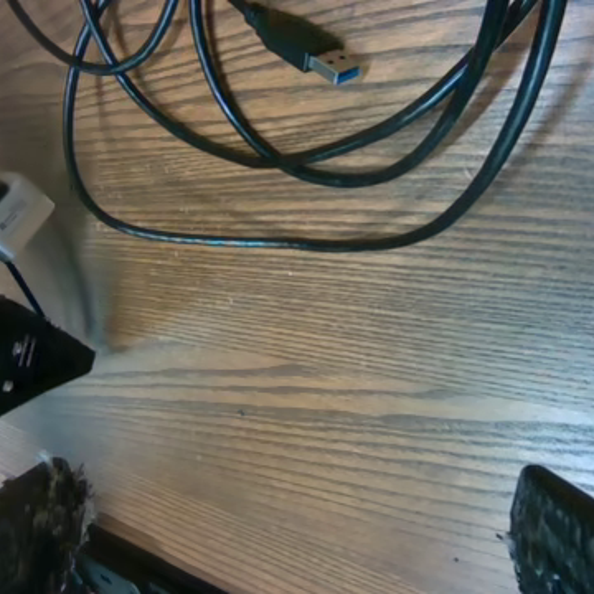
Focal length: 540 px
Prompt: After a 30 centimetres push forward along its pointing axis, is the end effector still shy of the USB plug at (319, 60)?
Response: no

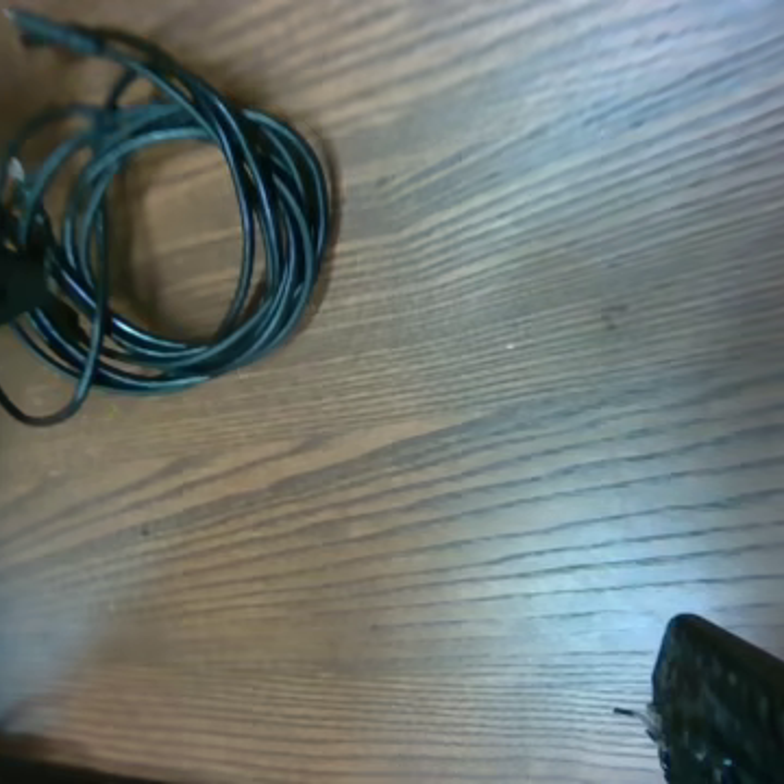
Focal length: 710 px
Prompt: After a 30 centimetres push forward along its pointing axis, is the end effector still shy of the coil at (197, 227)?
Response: no

